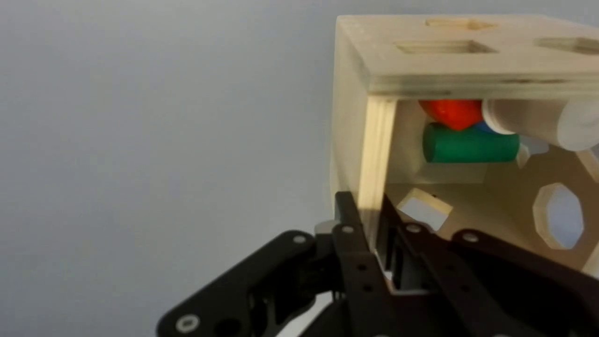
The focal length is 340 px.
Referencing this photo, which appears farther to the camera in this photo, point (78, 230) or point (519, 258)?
point (78, 230)

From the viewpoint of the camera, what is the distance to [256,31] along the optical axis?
0.35 meters

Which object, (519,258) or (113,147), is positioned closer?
(519,258)

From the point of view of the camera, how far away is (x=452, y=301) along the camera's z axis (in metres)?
0.08

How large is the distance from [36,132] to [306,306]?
0.41m

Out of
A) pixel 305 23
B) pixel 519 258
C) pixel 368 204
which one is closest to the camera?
pixel 519 258

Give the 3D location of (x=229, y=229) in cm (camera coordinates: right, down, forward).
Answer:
(-9.2, 7.5, 43.4)

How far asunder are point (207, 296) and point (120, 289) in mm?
465

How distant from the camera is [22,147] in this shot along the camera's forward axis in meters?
0.39

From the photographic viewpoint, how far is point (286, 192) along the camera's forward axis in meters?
0.41

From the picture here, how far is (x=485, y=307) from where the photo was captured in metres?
0.08

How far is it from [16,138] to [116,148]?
0.349 ft

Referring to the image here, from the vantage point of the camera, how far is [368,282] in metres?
0.09

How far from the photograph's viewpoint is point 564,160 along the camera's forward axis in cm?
22.5

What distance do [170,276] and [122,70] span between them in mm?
271

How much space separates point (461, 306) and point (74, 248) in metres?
0.50

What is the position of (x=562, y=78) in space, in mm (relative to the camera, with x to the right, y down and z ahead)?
(92, -33, 122)

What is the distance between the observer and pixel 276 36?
34.8 centimetres

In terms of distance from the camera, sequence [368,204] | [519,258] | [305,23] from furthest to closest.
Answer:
1. [305,23]
2. [368,204]
3. [519,258]

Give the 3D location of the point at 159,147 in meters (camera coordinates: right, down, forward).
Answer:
(-0.165, -0.027, 0.398)

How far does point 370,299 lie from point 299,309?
0.04 meters

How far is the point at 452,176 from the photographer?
0.972ft
